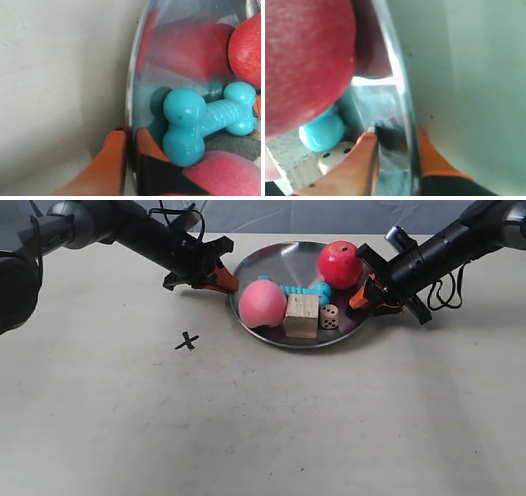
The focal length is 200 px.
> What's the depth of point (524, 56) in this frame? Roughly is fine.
The distance from the camera to point (524, 56) is 0.07 metres.
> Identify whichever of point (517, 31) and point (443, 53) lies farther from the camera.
Looking at point (517, 31) and point (443, 53), the one further back is point (443, 53).
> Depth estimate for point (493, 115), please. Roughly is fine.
The camera is separated from point (493, 115) by 0.09 metres.
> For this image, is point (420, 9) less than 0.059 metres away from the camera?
no
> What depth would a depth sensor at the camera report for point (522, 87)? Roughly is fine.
In this image, the depth of point (522, 87) is roughly 0.08 metres.
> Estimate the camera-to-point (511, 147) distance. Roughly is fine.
The estimated depth of point (511, 147) from the camera is 0.09 metres.
